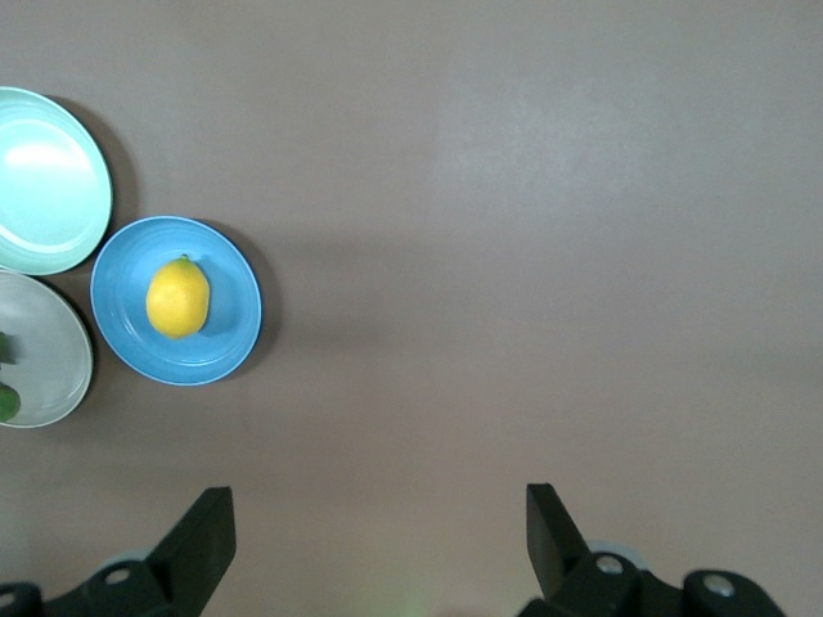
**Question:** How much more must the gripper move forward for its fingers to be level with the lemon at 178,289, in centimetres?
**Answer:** about 36.4 centimetres

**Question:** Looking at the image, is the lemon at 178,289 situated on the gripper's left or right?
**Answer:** left

